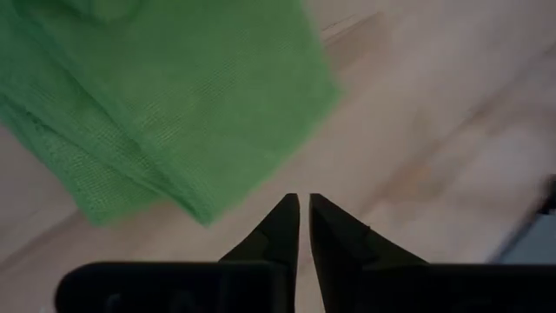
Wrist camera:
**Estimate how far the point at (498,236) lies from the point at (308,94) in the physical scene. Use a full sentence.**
The estimated distance from the point at (498,236) to the point at (308,94) is 36.9 centimeters.

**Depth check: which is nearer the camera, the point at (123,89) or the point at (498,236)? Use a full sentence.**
Weighing the point at (123,89) against the point at (498,236) for camera distance, the nearer is the point at (123,89).

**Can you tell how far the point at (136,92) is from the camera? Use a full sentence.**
The estimated depth of the point at (136,92) from the camera is 14.9 centimeters.

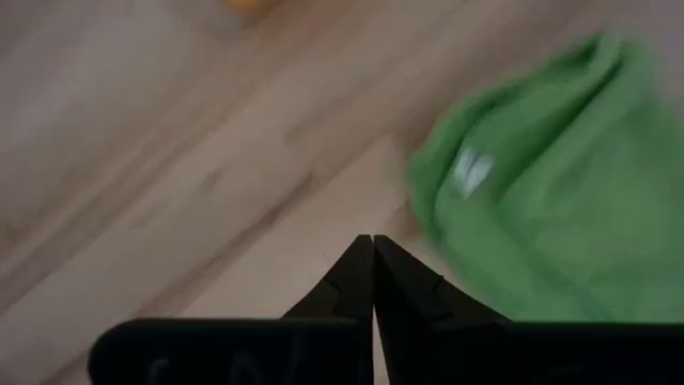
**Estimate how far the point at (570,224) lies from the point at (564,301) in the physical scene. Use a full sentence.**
The estimated distance from the point at (570,224) to the point at (564,301) is 5.2 centimeters.

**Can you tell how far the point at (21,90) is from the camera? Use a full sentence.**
The estimated depth of the point at (21,90) from the camera is 20.5 centimeters.

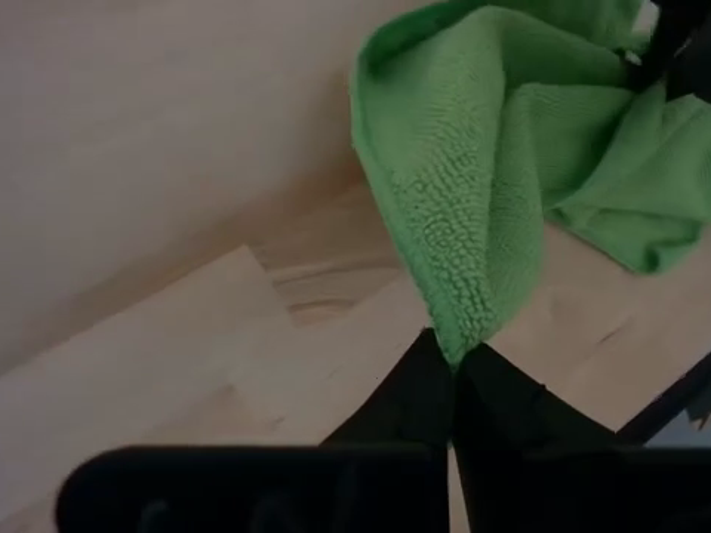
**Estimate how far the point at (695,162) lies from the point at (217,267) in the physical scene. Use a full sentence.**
The estimated distance from the point at (695,162) to the point at (217,267) is 25.9 centimeters.

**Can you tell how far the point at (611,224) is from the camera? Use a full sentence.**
The estimated depth of the point at (611,224) from the camera is 25.4 centimeters.

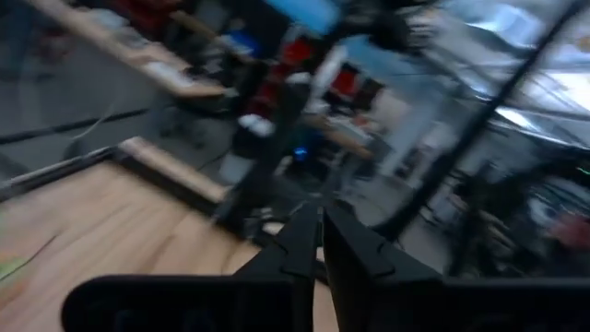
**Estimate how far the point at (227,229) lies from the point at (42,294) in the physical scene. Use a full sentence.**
The estimated distance from the point at (227,229) to the point at (42,294) is 42.4 centimeters.

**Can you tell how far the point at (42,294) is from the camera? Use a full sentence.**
The estimated depth of the point at (42,294) from the camera is 41.3 centimeters.

